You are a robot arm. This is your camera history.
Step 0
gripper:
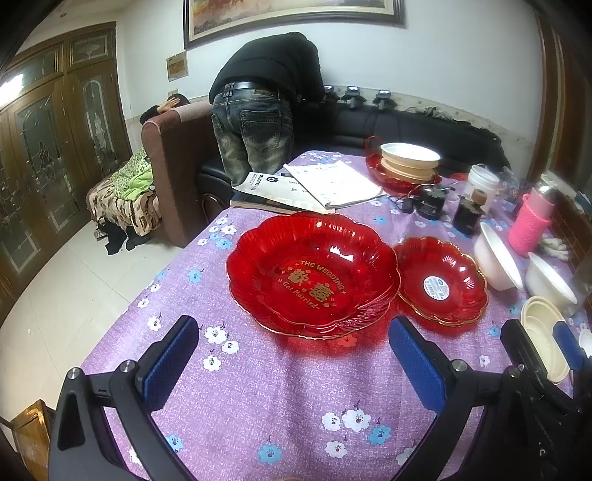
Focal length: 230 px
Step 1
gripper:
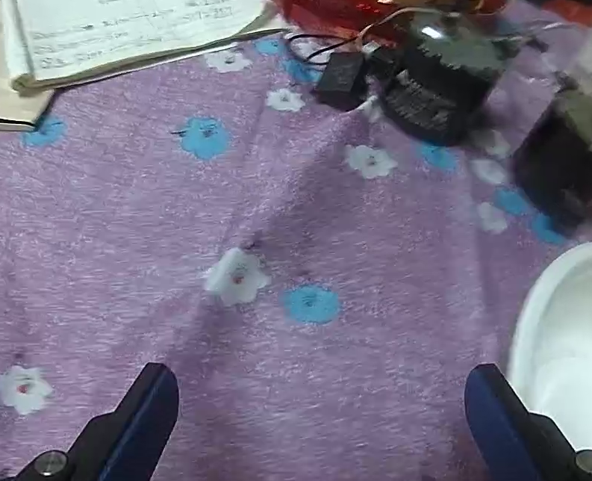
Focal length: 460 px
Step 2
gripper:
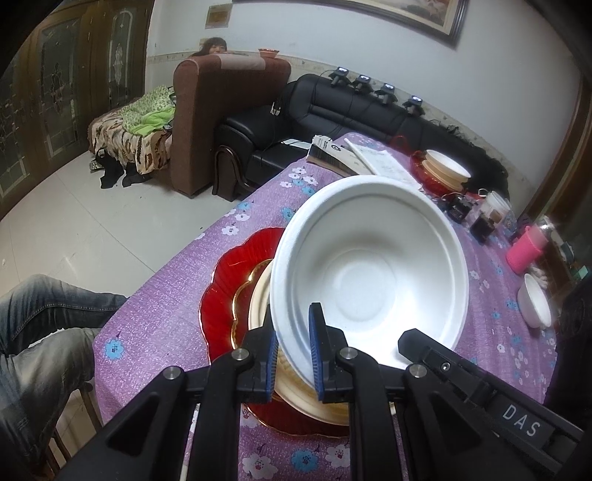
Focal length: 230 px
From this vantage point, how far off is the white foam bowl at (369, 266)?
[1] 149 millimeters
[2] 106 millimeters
[1]
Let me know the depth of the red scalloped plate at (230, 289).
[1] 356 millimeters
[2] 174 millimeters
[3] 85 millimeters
[2]
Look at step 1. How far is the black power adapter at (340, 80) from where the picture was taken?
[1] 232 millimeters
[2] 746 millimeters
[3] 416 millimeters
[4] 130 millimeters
[1]
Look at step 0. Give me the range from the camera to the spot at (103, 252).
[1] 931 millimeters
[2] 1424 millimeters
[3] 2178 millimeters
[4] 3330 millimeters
[2]
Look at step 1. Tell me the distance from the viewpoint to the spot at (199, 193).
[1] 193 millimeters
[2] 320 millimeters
[1]
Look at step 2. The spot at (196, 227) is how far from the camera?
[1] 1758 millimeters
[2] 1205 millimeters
[2]
